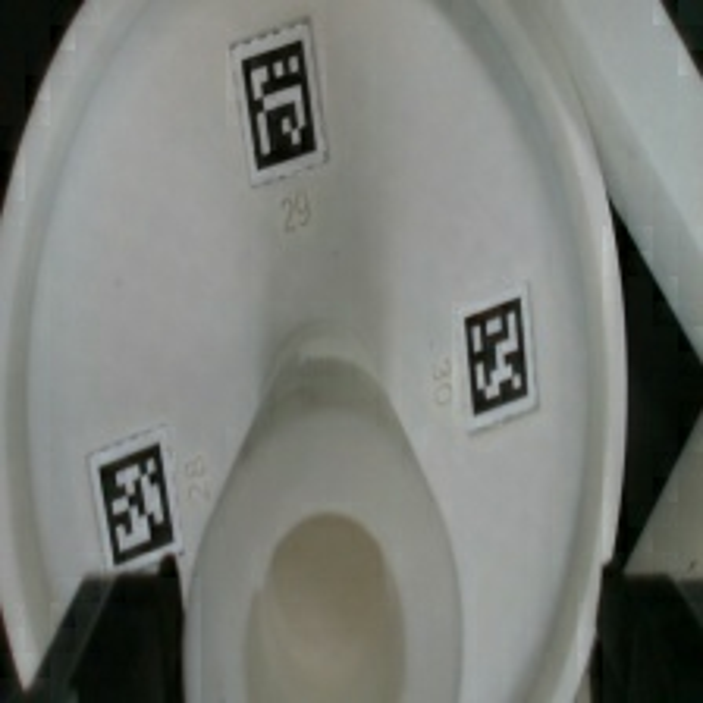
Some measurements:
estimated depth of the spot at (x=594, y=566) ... 6.7 inches
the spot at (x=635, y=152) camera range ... 5.9 inches
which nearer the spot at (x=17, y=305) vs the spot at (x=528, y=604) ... the spot at (x=17, y=305)
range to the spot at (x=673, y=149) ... 5.8 inches
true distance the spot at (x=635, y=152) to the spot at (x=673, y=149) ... 0.4 inches
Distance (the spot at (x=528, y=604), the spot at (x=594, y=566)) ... 0.9 inches
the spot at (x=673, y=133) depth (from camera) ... 5.8 inches
